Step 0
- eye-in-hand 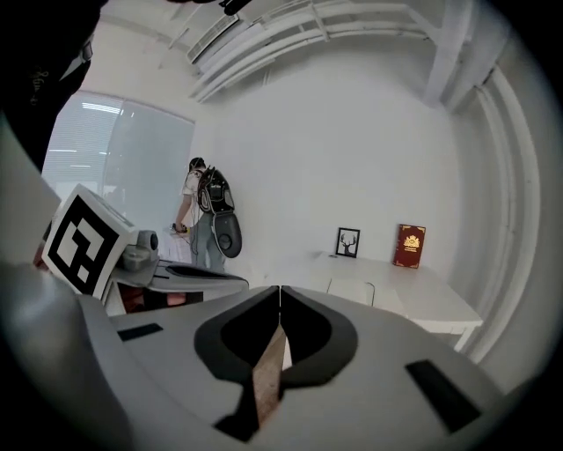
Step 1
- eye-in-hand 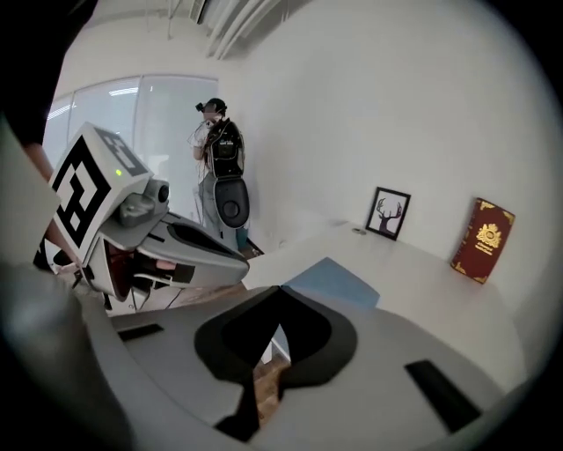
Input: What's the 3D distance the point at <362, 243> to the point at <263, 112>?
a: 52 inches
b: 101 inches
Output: a: 52 inches
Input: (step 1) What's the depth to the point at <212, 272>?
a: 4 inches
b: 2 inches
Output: a: 4 inches
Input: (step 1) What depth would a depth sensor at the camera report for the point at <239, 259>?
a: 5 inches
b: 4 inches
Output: a: 5 inches
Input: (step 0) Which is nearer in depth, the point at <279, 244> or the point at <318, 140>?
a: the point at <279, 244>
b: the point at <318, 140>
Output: b: the point at <318, 140>
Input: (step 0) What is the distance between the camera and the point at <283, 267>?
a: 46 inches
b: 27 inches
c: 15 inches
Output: a: 46 inches
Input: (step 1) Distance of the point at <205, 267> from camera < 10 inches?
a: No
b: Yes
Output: b: Yes
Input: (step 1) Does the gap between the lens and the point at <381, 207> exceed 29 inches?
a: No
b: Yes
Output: a: No
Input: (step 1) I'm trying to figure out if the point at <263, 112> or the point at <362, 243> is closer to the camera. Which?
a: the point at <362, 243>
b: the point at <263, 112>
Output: a: the point at <362, 243>
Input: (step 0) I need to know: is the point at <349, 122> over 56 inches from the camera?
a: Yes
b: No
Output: b: No
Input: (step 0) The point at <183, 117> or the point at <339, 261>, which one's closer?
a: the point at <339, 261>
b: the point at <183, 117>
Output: a: the point at <339, 261>
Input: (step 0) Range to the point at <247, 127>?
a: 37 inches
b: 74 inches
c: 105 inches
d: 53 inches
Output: d: 53 inches
